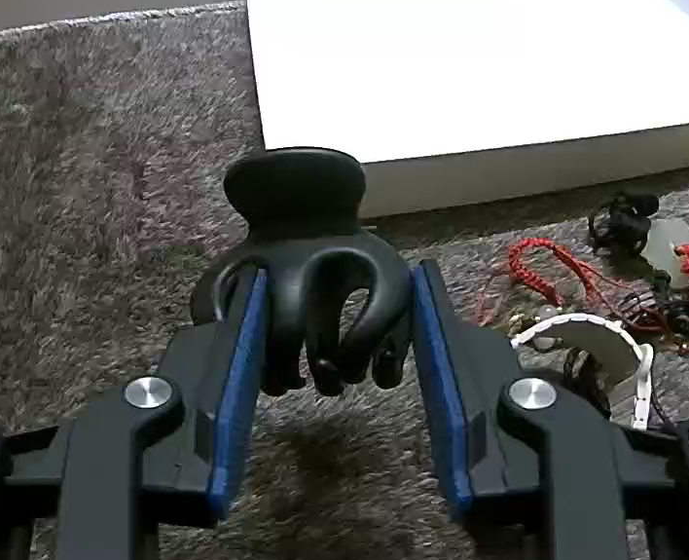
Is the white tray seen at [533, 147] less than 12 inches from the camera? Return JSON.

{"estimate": true}

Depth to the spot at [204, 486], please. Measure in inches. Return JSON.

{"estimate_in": 2.8}

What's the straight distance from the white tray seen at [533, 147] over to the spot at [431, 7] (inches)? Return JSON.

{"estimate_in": 7.1}

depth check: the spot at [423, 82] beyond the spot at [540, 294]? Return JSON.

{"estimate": true}

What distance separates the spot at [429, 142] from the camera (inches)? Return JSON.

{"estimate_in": 11.1}

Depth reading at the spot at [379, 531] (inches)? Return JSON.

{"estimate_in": 7.0}

